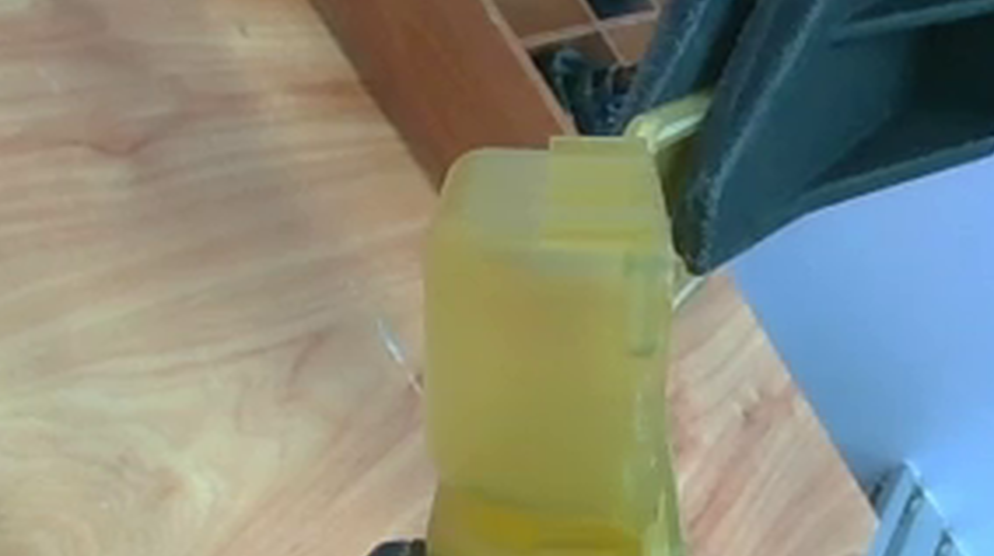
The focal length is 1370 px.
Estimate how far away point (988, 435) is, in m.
0.727
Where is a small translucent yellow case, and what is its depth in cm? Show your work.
Location: (558, 554)
Opposite edges: (439, 470), (670, 470)
Span in pixels = 670 - 439 = 231 px
Real span ≈ 2.0 cm
Distance from the camera = focal length * real span / span in pixels = 1370 * 2.0 / 231 = 11.9 cm
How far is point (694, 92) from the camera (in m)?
0.169
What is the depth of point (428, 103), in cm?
44.5
